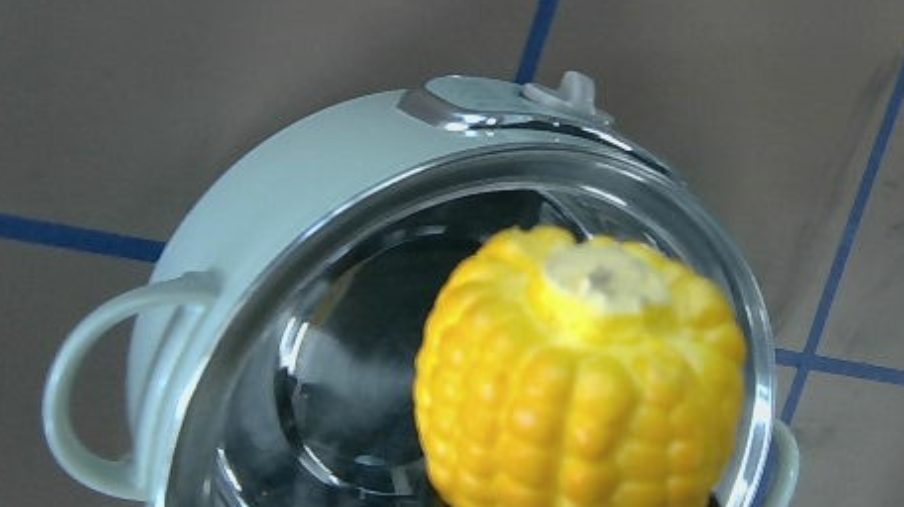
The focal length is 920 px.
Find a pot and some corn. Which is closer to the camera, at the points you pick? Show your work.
Pot: at (439, 157), depth ≈ 30.6 cm
Corn: at (581, 365), depth ≈ 11.9 cm
Compare the depths: 11.9 < 30.6
Closer to the camera: corn
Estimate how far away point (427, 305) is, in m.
0.403
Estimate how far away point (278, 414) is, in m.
0.379
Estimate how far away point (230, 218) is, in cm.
34.7
